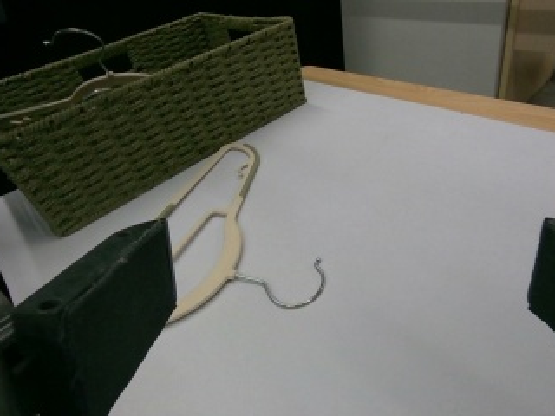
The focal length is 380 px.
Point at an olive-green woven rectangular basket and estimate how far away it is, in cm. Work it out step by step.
Pixel: (136, 122)
Endpoints: (0, 167), (301, 67)
Span in the image = sqrt((301 - 0)**2 + (167 - 67)**2) = 317 px
Real span ~ 37.2 cm
Depth = focal length * real span / span in the image = 380 * 37.2 / 317 = 44.6 cm
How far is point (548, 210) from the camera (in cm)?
32.0
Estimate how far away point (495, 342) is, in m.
0.240
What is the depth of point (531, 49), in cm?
132.3
